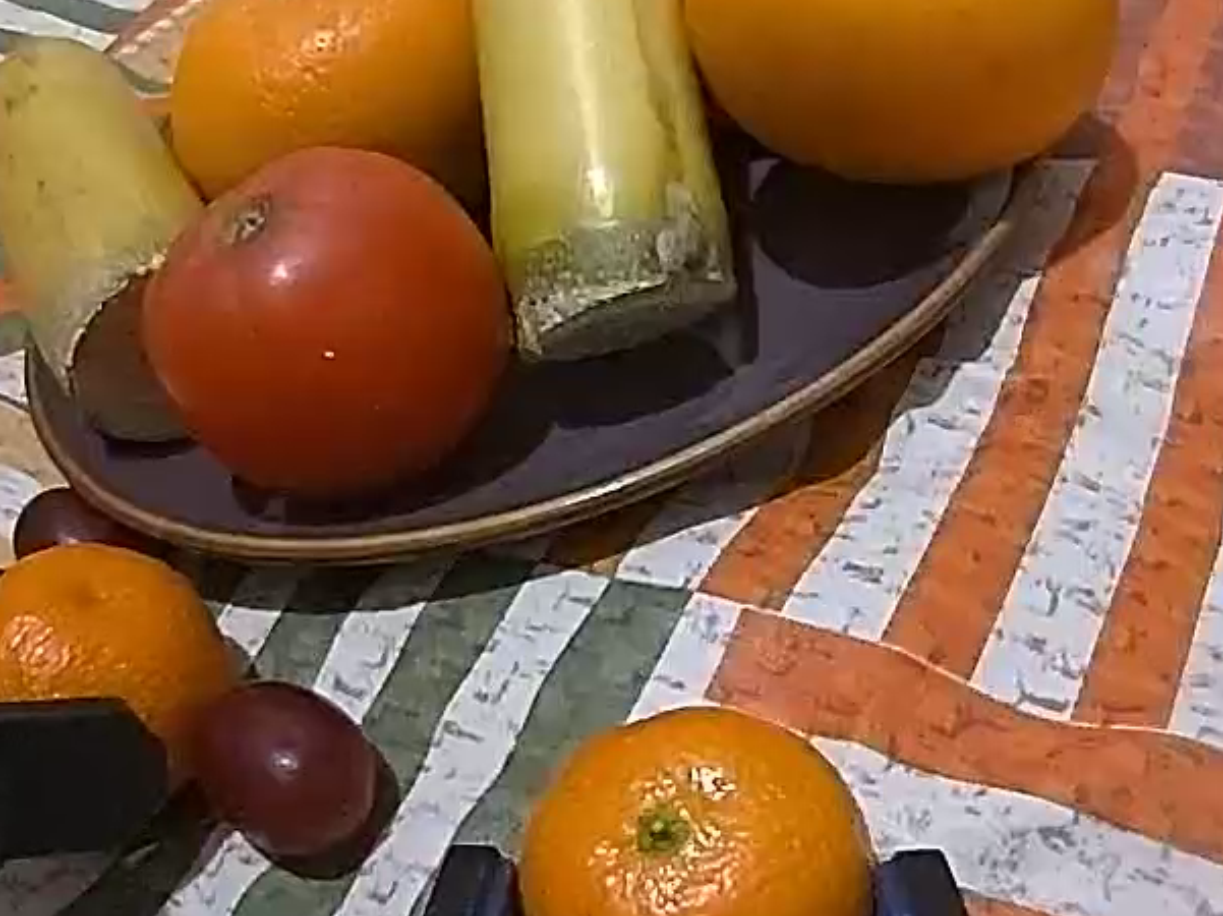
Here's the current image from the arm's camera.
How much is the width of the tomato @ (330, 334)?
4.7 cm
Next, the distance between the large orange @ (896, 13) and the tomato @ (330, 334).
8.5 cm
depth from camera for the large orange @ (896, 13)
15.4 cm
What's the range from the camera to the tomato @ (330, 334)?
15.2 cm
